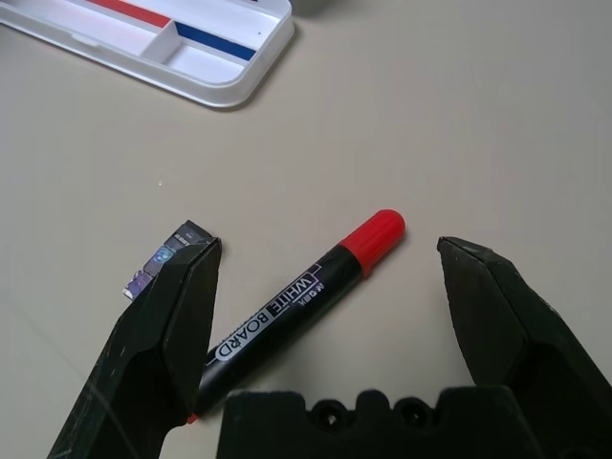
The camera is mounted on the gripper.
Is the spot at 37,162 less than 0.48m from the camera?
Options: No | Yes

Yes

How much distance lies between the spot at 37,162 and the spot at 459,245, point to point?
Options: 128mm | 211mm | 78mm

211mm

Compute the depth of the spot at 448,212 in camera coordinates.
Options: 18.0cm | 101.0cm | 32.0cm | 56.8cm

18.0cm

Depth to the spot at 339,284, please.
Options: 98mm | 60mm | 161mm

161mm

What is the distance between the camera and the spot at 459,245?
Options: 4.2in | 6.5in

4.2in

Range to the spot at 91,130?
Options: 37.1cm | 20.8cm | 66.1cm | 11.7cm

20.8cm

